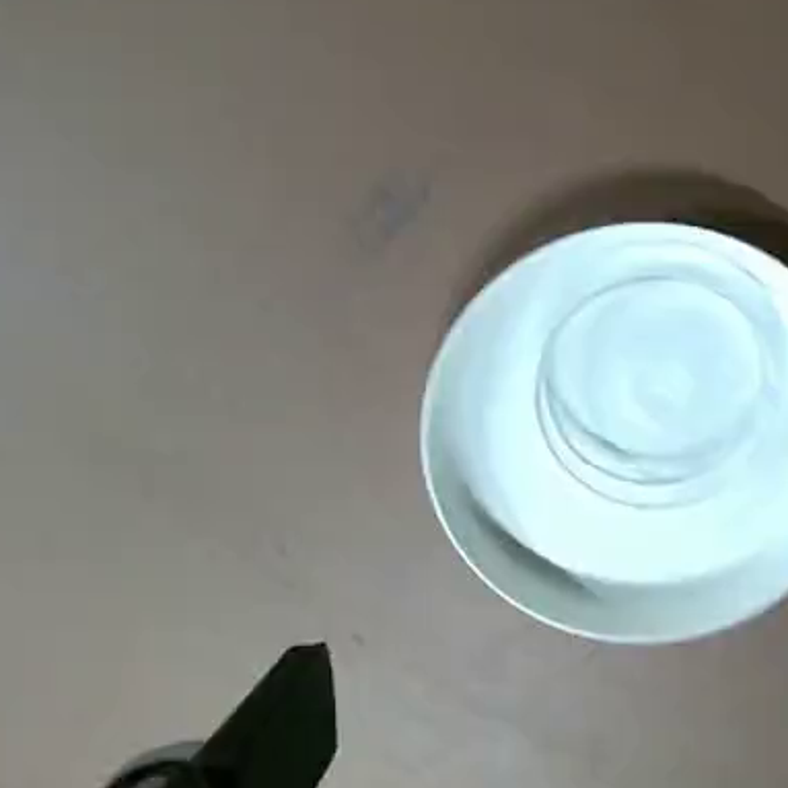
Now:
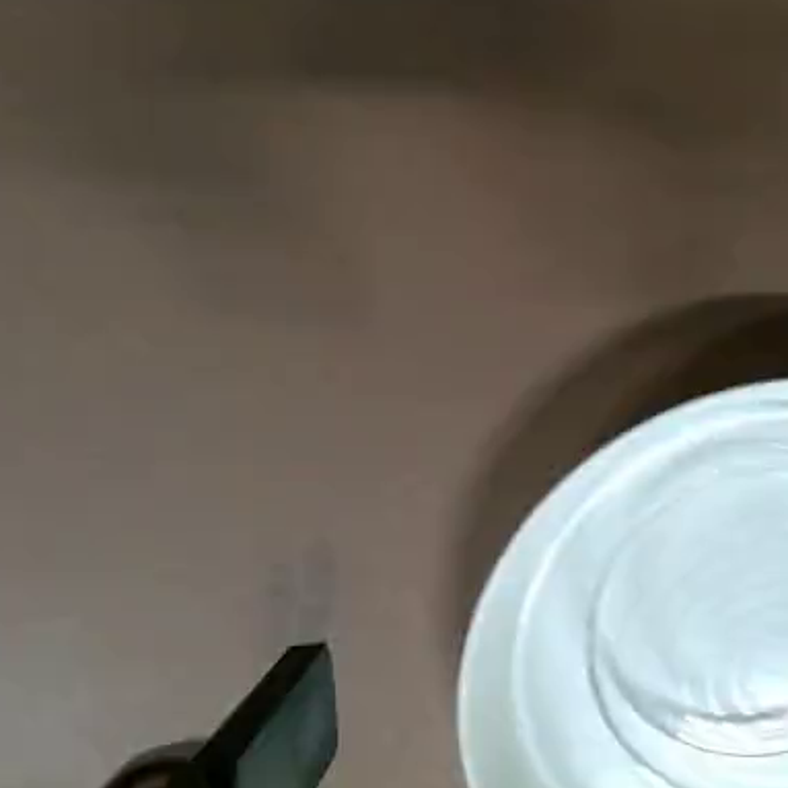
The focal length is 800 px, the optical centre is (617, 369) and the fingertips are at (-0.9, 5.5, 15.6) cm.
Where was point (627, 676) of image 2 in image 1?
[557, 383]
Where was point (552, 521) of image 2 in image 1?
[564, 251]
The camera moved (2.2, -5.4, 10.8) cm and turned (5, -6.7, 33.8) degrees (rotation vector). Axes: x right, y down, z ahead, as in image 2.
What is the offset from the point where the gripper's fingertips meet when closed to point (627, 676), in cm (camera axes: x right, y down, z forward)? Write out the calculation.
Match in image 1: (557, 383)
Lens distortion: small
With the camera's turn undone = (557, 383) rotated by (-5, 6.7, -33.8) degrees = (683, 453)
Parallax in y = 453 - 676 = -223 px
Pixels from centre = 453 - 369 = 84 px
Depth = (focal length * move down - pixels from centre * move ahead) / parallax = (800 * (-5.4) - 84 * 10.8) / (-223) = (-4320 - 907.2) / (-223) = -5227.2 / (-223) = 23.4 cm
Right of the camera = (x - centre x) * depth / focal length = (627 - 617) * 23.4 / 800 = 0.3 cm
Down from the camera = (y - centre y) * depth / focal length = (676 - 369) * 23.4 / 800 = 9.0 cm
Offset = (right, down, depth) - fingertips = (0.3, 9.0, 23.4) - (-0.9, 5.5, 15.6) = (1.2, 3.5, 7.8) cm
Between the fingers? no
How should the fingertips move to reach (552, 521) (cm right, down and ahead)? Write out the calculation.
Match in image 1: (564, 251)
Lens distortion: small
With the camera's turn undone = (564, 251) rotated by (-5, 6.7, -33.8) degrees = (616, 340)
Parallax in y = 340 - 521 = -181 px
Pixels from centre = 340 - 369 = -29 px
Depth = (focal length * move down - pixels from centre * move ahead) / parallax = (800 * (-5.4) - (-29) * 10.8) / (-181) = (-4320 - (-313.2)) / (-181) = -4006.8 / (-181) = 22.1 cm
Right of the camera = (x - centre x) * depth / focal length = (552 - 617) * 22.1 / 800 = -1.8 cm
Down from the camera = (y - centre y) * depth / focal length = (521 - 369) * 22.1 / 800 = 4.2 cm
Offset = (right, down, depth) - fingertips = (-1.8, 4.2, 22.1) - (-0.9, 5.5, 15.6) = (-0.9, -1.3, 6.5) cm
Between the fingers? no
